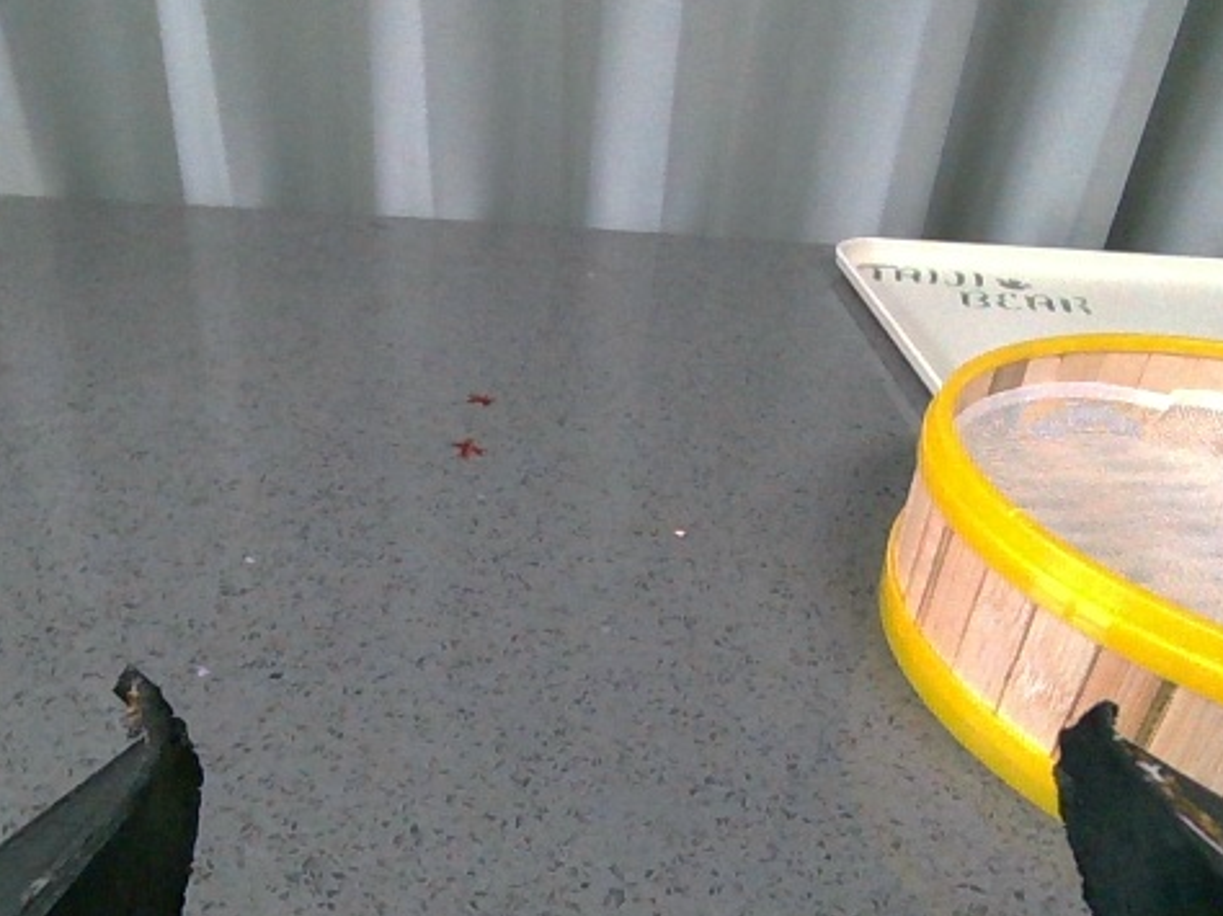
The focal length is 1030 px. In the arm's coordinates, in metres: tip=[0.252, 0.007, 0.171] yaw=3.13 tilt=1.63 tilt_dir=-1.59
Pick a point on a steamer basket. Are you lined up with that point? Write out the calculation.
Steamer basket: pixel (1012, 628)
Spot straight below the gripper: below the picture
Error right in the picture ~ 0.116 m
Error up in the picture ~ 0.140 m
Picture right, in the arm's axes = (cos(yaw), sin(yaw)) = (cos(3.13), sin(3.13)) = (-1.000, 0.012)
Picture up, in the arm's axes = (-sin(yaw), cos(yaw)) = (-0.012, -1.000)
Move = error right * picture right + error up * picture up = 0.116 * (-1.000, 0.012) + 0.140 * (-0.012, -1.000) = (-0.118, -0.139) m
Target = tip + move = (0.252, 0.007) + (-0.118, -0.139) = (0.134, -0.132) m
Distance to move = sqrt((-0.118)**2 + (-0.139)**2) = 0.182 m
Lined up (within 0.02 m)? 0.182 >= 0.02, so no
